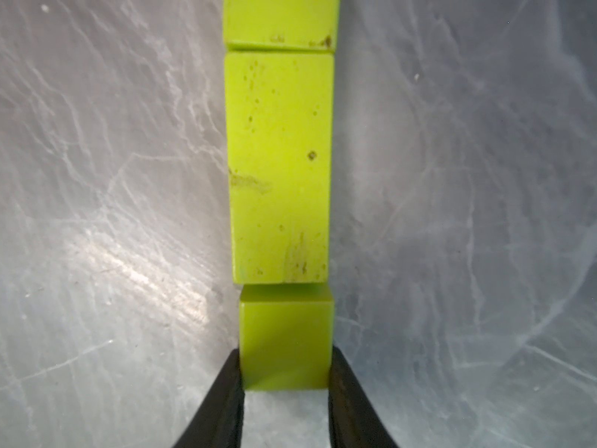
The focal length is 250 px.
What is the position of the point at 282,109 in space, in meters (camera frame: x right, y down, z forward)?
(-0.005, -0.029, 0.067)

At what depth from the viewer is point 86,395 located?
0.096 meters

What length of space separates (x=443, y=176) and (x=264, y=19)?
2.90 inches

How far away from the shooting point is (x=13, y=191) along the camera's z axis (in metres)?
0.080

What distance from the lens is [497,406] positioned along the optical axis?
0.368 ft

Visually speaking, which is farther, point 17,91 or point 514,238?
point 514,238

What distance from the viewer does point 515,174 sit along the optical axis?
0.093 meters

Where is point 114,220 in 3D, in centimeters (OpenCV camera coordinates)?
(-6.4, -0.1, 8.4)

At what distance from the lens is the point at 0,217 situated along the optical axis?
8.1 cm

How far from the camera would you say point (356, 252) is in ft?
0.307

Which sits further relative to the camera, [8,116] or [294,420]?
[294,420]

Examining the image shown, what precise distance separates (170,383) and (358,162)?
107 millimetres

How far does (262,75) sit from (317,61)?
1.5cm

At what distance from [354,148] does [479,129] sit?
0.043m

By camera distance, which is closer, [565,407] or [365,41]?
[365,41]

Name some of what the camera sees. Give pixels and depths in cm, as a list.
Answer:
- green cube (287, 333): 8.0 cm

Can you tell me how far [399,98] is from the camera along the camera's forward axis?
0.277ft

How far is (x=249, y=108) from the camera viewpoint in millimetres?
67
